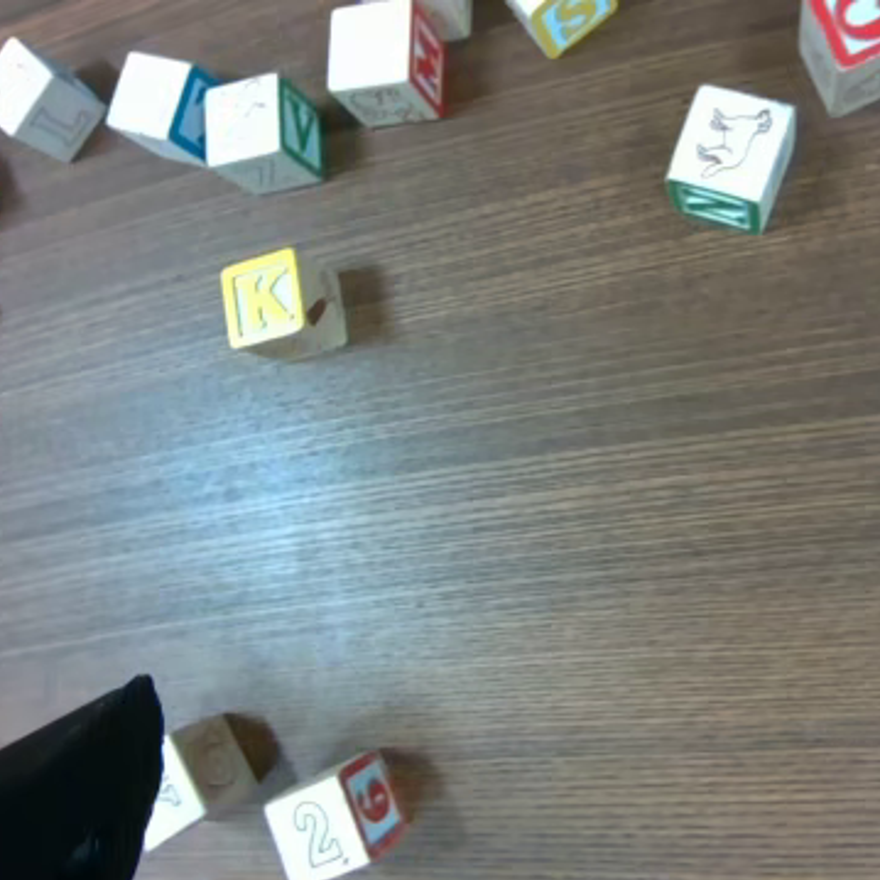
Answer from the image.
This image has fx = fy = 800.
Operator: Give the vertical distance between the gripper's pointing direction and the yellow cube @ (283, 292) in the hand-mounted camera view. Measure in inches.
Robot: Up 0.2 inches.
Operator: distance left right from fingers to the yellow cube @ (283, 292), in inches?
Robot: Left 3.5 inches.
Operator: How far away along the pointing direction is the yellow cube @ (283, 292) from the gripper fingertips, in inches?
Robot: 7.6 inches.
